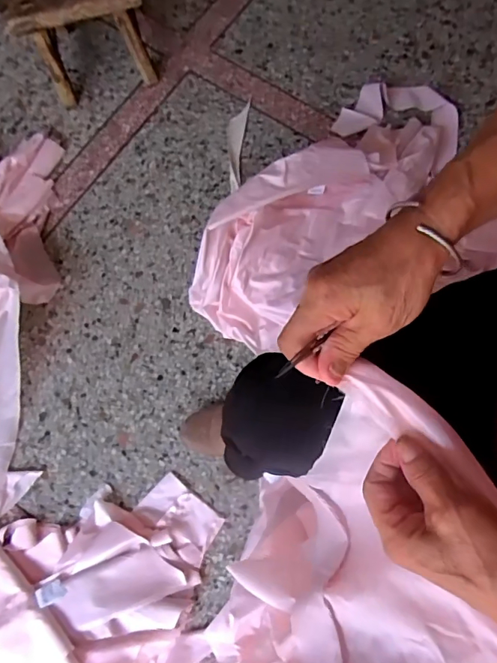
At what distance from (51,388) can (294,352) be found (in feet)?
2.39

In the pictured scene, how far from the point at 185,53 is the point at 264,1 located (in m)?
0.22

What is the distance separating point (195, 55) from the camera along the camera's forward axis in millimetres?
1150

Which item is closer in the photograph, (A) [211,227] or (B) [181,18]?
(A) [211,227]

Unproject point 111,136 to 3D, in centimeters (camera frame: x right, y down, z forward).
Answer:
(-27.4, -39.6, 109.5)

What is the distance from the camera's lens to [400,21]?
1.12 m

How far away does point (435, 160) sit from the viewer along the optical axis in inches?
37.97

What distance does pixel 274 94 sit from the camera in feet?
3.58

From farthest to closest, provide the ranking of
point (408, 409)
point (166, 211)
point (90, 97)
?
1. point (90, 97)
2. point (166, 211)
3. point (408, 409)

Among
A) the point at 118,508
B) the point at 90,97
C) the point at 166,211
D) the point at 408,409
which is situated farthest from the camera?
the point at 90,97

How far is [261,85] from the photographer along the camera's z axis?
1.10 m

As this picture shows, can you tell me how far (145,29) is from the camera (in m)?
1.17

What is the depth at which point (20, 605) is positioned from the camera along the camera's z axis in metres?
0.76

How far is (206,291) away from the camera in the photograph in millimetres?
882

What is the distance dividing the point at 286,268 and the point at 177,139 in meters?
0.40

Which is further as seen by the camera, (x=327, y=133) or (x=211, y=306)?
(x=327, y=133)

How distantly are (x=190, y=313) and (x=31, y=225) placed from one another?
0.35 meters

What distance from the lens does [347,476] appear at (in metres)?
0.44

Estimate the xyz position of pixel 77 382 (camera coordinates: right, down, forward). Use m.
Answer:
(-0.310, 0.102, 0.923)

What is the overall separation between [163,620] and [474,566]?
2.153ft

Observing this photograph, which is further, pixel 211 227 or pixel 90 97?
pixel 90 97

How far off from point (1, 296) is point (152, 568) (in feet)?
1.76

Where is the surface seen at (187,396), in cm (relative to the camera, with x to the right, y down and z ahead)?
(-10.8, 12.6, 88.8)
